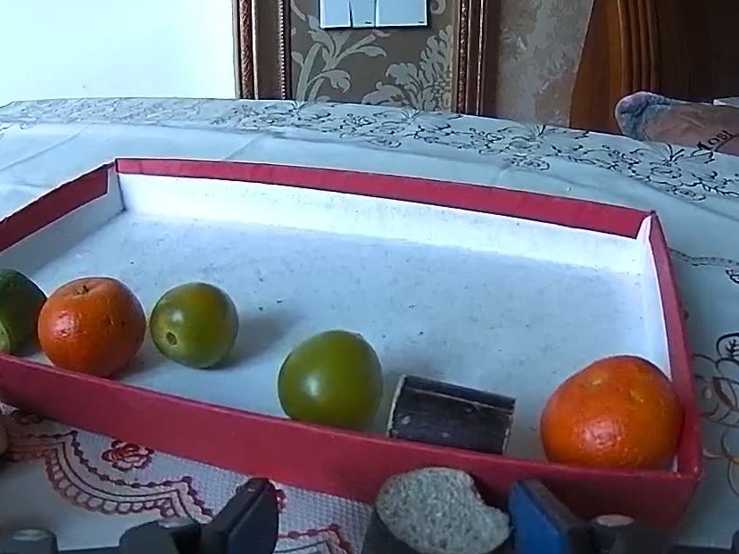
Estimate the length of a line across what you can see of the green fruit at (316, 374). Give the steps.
Real span: about 3.3 cm
Edge pixels: (280, 369), (382, 385)
Span in pixels = sqrt((382 - 280)^2 + (385 - 369)^2) = 103 px
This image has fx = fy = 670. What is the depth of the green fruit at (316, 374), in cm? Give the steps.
Distance = focal length * real span / span in pixels = 670 * 3.3 / 103 = 21.5 cm
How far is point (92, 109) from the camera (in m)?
0.690
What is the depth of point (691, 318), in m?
0.296
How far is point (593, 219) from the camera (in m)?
0.319
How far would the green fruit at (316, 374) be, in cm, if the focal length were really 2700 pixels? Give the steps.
Distance = focal length * real span / span in pixels = 2700 * 3.3 / 103 = 86.5 cm
